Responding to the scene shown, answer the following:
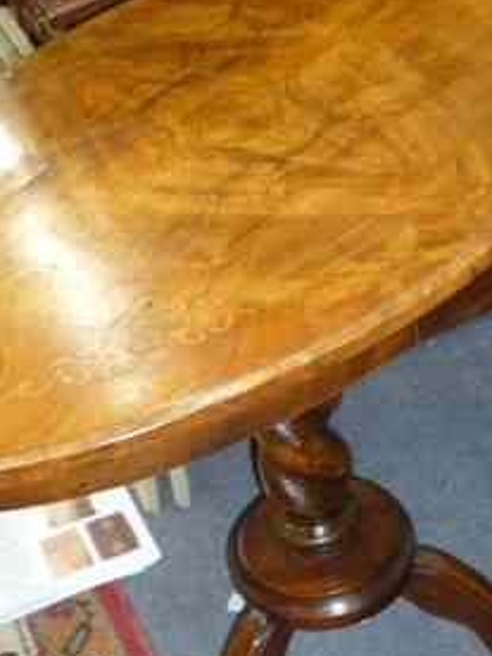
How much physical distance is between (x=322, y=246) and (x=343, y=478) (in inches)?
17.7

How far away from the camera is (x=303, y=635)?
181cm

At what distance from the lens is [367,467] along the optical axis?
6.67ft

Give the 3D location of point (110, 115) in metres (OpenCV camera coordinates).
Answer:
(-0.14, -0.22, 1.24)

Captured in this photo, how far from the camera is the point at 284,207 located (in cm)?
105

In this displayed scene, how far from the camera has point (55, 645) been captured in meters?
1.88

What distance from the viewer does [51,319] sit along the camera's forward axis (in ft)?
3.28

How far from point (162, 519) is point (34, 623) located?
0.28 meters

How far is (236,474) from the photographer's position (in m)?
2.10

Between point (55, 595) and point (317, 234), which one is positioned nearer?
point (317, 234)

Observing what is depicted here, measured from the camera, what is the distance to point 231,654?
149 cm

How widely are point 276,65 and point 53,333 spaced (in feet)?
1.34

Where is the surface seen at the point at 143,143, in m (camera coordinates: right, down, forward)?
(-0.10, -0.18, 1.18)

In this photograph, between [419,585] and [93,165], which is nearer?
[93,165]

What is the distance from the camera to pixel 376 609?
140 cm

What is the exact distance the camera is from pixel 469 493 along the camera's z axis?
6.40 ft

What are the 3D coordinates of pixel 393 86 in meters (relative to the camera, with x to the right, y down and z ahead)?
(0.14, -0.23, 1.15)

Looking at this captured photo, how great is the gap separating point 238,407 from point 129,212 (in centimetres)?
27

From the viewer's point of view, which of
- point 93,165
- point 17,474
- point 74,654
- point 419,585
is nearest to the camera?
point 17,474

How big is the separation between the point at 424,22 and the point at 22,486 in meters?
0.64

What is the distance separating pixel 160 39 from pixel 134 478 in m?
0.59

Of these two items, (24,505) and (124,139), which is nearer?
(24,505)

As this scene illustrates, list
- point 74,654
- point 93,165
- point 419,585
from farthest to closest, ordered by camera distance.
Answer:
point 74,654 > point 419,585 > point 93,165
